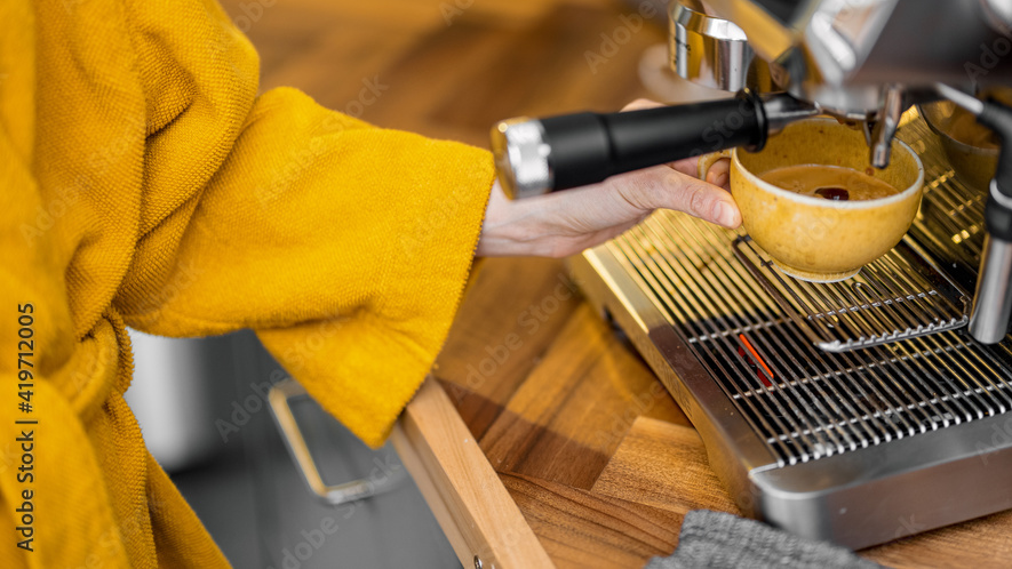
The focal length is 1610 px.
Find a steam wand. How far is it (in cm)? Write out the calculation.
Position in the image: (1004, 209)
Endpoints: (995, 342), (1009, 109)
Span in the image = sqrt((1009 - 995)^2 + (342 - 109)^2) = 233 px
Real span ≈ 12.7 cm
Distance from the camera = focal length * real span / span in the image = 1610 * 12.7 / 233 = 87.8 cm
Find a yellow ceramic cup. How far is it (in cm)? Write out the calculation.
Position in the image: (813, 217)
Endpoints: (699, 174), (914, 215)
Span in the image = sqrt((914 - 699)^2 + (215 - 174)^2) = 219 px
Real span ≈ 13.2 cm
Distance from the camera = focal length * real span / span in the image = 1610 * 13.2 / 219 = 97.0 cm
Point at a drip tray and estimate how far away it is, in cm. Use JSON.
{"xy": [821, 341], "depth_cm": 101.2}
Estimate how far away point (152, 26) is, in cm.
101.9
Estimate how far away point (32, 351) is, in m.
0.94
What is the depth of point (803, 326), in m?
1.03
